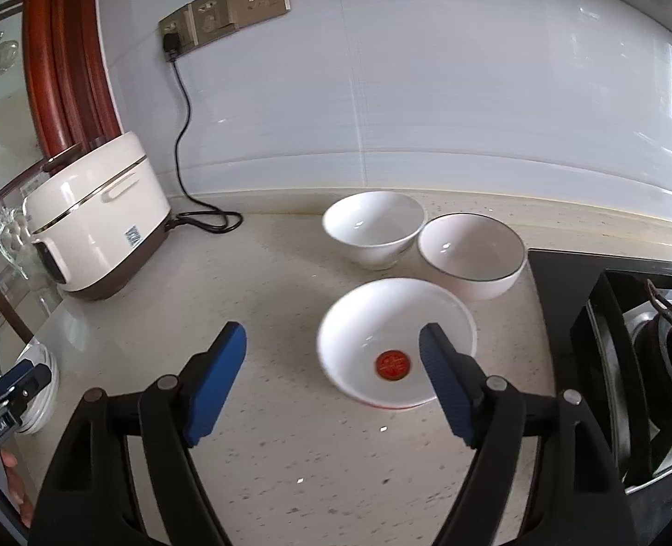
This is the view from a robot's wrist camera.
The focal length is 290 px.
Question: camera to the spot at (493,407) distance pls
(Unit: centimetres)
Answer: ~6.4 cm

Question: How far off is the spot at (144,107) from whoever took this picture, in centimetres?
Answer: ~40.0 cm

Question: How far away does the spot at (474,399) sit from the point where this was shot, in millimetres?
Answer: ~67 mm

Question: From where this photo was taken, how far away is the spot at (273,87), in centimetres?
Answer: ~33.2 cm

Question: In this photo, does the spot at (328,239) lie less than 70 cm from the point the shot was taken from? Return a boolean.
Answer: true

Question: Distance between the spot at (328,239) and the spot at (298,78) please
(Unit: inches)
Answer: ~9.0 in

